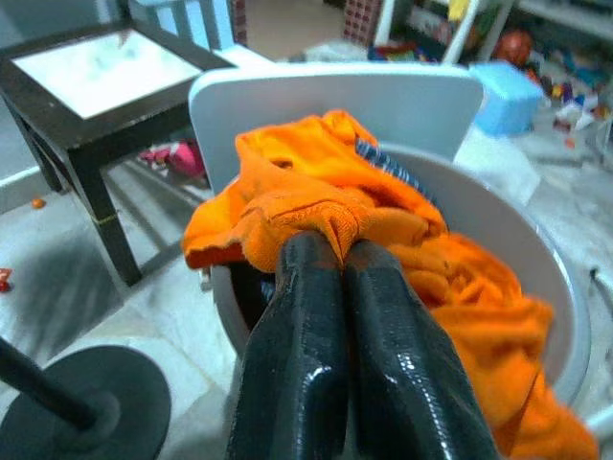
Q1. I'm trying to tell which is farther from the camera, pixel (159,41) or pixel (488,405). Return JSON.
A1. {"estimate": "pixel (159,41)"}

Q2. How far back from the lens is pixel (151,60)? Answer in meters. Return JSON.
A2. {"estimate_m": 0.843}

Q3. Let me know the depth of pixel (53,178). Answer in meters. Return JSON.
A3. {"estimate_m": 1.083}

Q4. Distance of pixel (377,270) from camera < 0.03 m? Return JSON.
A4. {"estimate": false}

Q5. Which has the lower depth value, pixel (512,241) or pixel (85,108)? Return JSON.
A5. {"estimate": "pixel (512,241)"}

